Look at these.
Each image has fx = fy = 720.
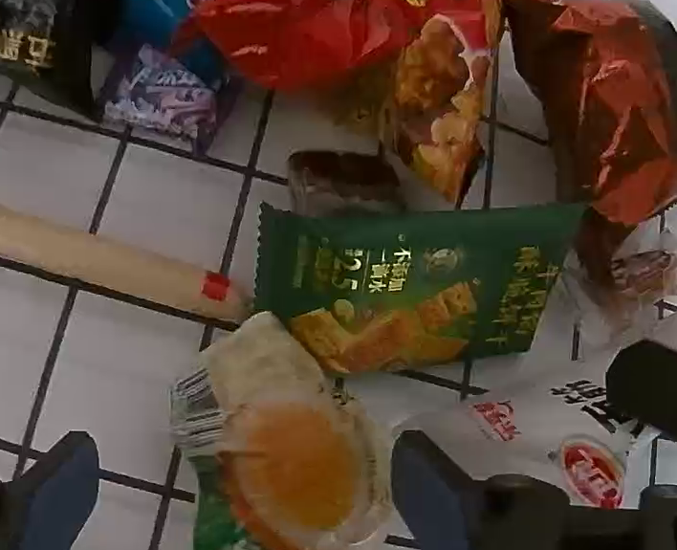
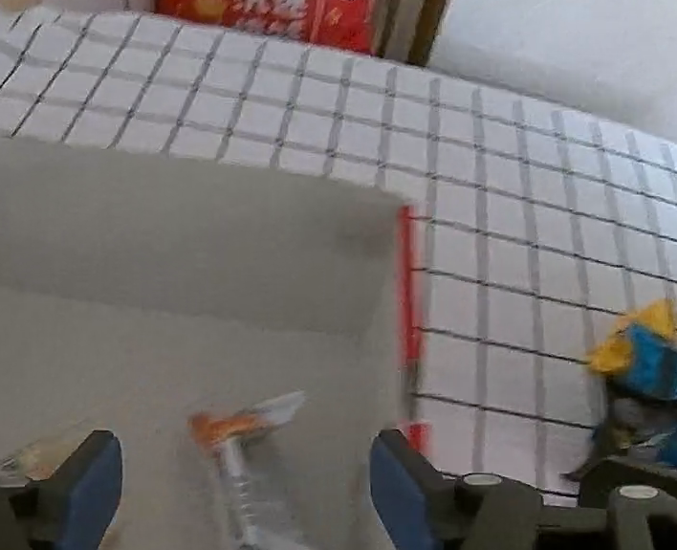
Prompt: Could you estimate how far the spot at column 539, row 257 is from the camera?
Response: About 49.1cm.

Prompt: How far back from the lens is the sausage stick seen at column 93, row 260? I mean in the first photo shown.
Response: About 18.0cm.

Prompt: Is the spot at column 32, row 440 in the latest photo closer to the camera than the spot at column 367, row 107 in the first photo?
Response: No.

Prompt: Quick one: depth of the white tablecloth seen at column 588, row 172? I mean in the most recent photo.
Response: About 56.8cm.

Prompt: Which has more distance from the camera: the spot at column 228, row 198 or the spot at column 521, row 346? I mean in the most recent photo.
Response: The spot at column 521, row 346.

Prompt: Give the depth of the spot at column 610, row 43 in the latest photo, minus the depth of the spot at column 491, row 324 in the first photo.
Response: 102.5cm.

